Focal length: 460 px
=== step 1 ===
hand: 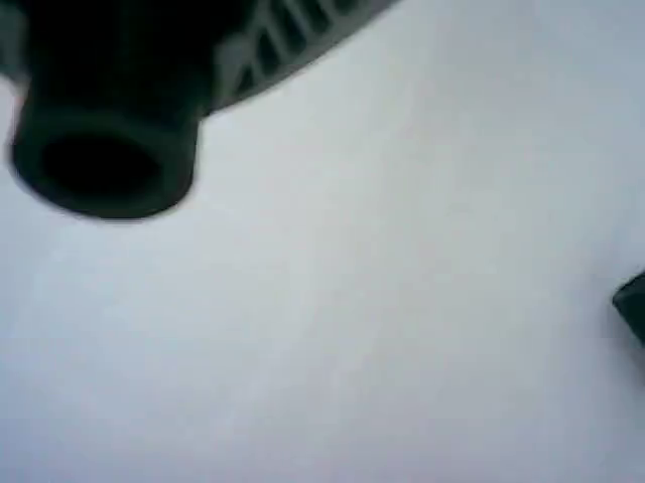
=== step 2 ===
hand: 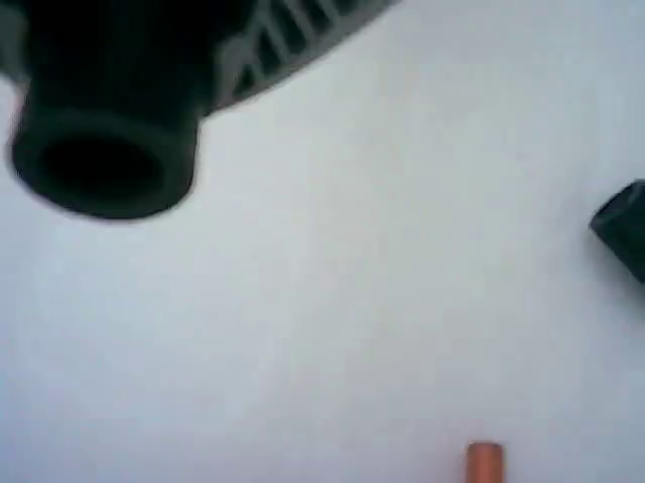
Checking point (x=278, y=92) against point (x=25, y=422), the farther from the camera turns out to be point (x=25, y=422).
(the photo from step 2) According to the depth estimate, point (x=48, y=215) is 25 cm from the camera.
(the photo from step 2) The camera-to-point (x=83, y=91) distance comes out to 6 cm.
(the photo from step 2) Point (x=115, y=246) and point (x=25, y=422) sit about 13 cm from each other.
